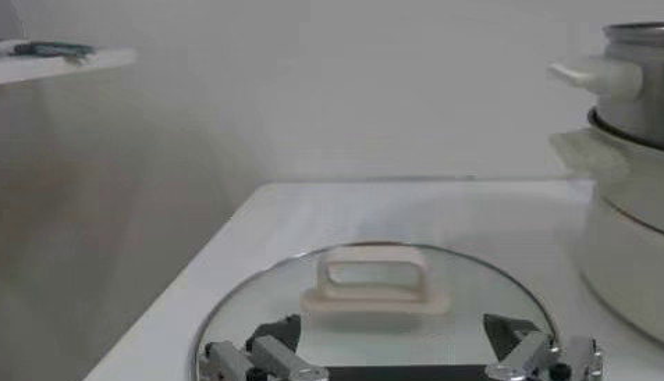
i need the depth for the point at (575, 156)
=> 33.9 cm
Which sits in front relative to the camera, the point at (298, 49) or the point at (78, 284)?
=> the point at (298, 49)
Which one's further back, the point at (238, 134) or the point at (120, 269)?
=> the point at (120, 269)
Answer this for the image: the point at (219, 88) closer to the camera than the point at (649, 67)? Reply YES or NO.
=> NO
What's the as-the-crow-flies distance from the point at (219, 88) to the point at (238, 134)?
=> 7.1 cm
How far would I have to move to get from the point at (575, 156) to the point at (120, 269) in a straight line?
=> 75.8 cm
